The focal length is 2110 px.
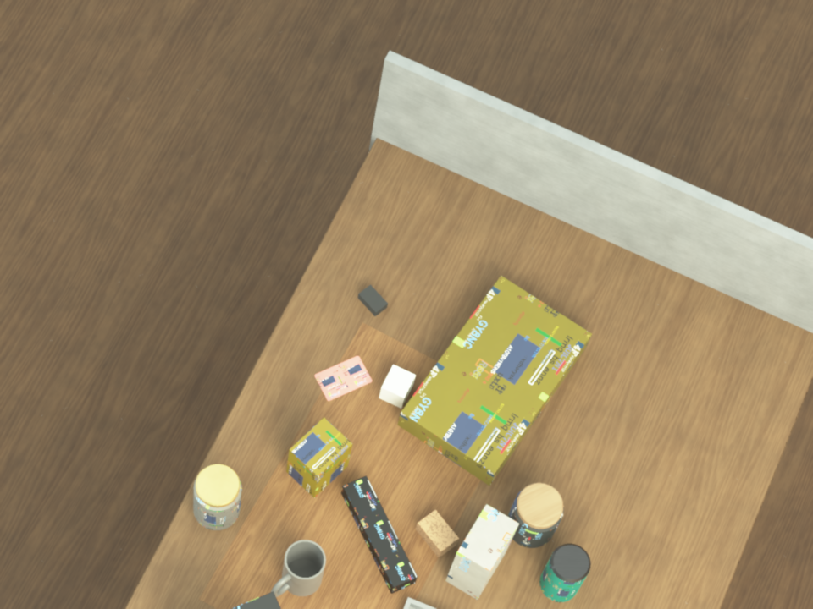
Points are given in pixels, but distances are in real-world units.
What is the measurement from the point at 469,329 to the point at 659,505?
0.44m

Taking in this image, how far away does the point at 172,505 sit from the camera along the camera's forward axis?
13.841 feet

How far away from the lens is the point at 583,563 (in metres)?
3.41

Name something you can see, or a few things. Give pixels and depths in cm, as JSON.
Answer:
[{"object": "box", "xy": [378, 534], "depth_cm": 348.5}, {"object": "can", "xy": [565, 573], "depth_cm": 340.3}]

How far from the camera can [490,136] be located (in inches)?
144.08

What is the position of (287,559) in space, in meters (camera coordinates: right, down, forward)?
(-0.194, 0.416, 3.442)

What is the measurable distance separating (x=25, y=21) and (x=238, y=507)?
1618mm

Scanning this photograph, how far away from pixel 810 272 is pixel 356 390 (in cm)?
79.8

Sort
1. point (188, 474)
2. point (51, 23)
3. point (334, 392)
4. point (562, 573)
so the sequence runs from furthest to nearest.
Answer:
1. point (51, 23)
2. point (188, 474)
3. point (334, 392)
4. point (562, 573)

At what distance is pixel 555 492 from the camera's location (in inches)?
136.56

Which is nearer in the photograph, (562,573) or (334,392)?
(562,573)

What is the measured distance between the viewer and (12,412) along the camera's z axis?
4.27 meters

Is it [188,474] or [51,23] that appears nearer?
[188,474]

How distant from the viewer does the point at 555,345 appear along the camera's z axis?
142.95 inches

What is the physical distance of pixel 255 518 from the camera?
3516 millimetres

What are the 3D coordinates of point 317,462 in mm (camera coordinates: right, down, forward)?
(-146, 258, 3450)

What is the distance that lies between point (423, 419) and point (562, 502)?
0.28 metres

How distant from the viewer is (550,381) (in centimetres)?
360.3
